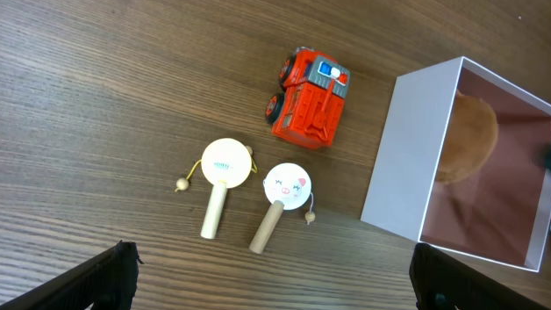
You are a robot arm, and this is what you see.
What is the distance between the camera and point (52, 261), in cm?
Around 25.1 centimetres.
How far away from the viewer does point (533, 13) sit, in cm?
Around 45.5 centimetres.
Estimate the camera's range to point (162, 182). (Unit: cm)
Around 28.0 centimetres.
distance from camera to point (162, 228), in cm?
Around 28.1 centimetres.
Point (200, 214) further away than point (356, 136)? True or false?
False.
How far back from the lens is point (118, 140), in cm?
Around 26.7 centimetres.
